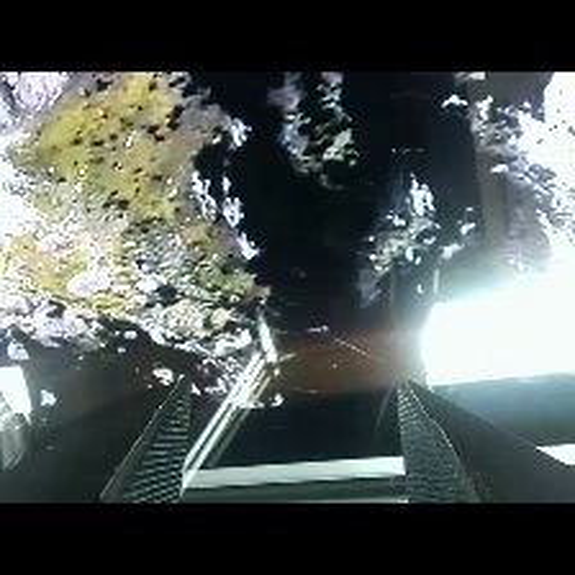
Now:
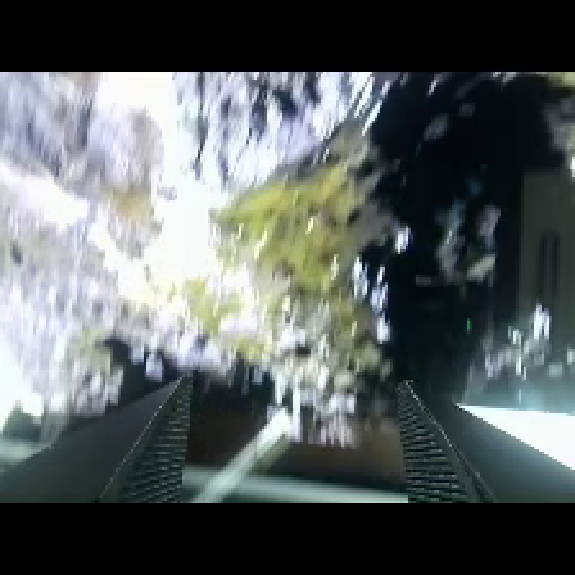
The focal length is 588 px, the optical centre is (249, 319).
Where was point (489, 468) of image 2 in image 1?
on the gripper
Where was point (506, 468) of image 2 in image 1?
on the gripper
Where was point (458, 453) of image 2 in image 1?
on the gripper
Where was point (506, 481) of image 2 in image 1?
on the gripper
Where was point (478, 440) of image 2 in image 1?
on the gripper
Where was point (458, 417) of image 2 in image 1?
on the gripper
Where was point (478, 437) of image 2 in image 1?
on the gripper
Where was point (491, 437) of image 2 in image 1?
on the gripper
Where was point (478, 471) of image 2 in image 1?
on the gripper
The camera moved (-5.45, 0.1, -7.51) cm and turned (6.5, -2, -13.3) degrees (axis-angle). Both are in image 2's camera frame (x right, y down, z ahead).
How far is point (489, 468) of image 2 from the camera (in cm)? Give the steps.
Match in image 1: it moves with the camera, so can't triangulate
Depth: about 13.0 cm
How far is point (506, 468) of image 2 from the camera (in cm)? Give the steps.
Match in image 1: it moves with the camera, so can't triangulate
Depth: about 12.4 cm
